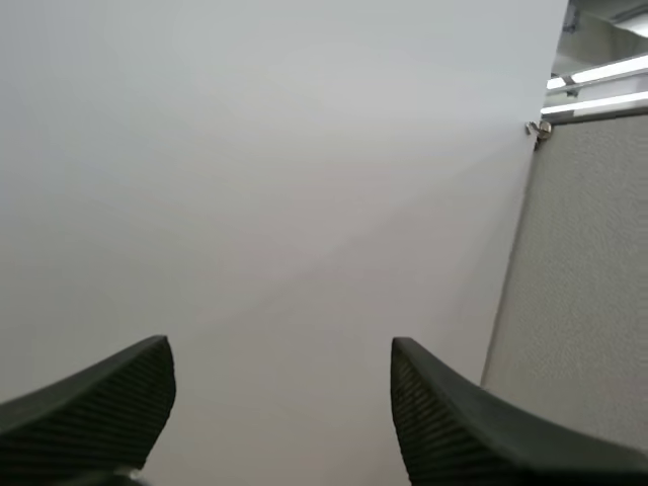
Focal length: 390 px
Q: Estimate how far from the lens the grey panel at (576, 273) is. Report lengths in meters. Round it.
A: About 0.44 meters
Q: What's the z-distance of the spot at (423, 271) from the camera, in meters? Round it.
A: About 0.50 meters
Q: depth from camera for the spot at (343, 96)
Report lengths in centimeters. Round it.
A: About 41 centimeters
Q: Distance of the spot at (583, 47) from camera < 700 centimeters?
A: Yes
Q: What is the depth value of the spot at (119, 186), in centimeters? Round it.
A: About 36 centimeters
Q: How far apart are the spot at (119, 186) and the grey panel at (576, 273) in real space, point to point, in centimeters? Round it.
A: About 49 centimeters
